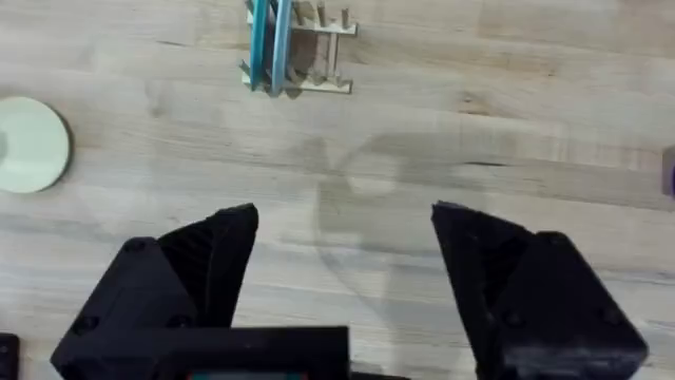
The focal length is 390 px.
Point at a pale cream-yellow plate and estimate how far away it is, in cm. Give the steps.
Position in the image: (34, 133)
Opposite edges: (35, 100), (35, 191)
Size in pixels = 191 - 100 = 91 px
True size ≈ 11.1 cm
Depth = focal length · true size / size in pixels = 390 · 11.1 / 91 = 47.6 cm
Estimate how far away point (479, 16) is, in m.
0.462
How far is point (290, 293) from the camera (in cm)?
47.9
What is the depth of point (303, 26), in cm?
44.8
